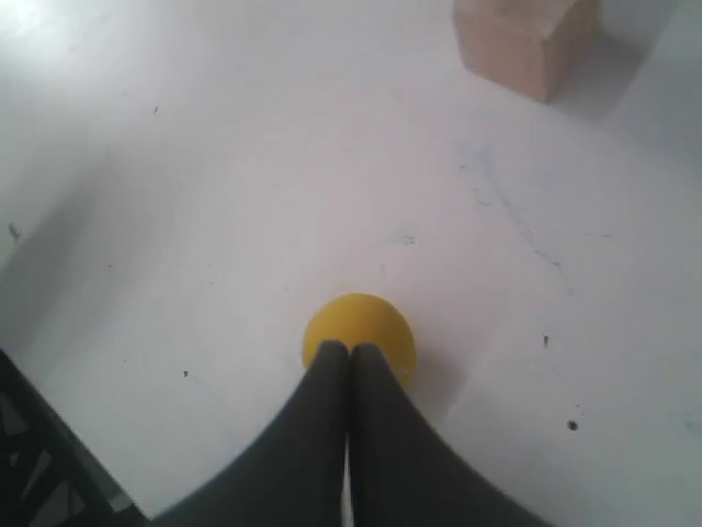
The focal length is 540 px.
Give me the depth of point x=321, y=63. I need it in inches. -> It's about 15.8 in away.
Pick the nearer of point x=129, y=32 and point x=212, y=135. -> The closer one is point x=212, y=135.
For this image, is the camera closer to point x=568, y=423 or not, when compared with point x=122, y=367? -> Yes.
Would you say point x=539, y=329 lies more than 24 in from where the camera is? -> No.
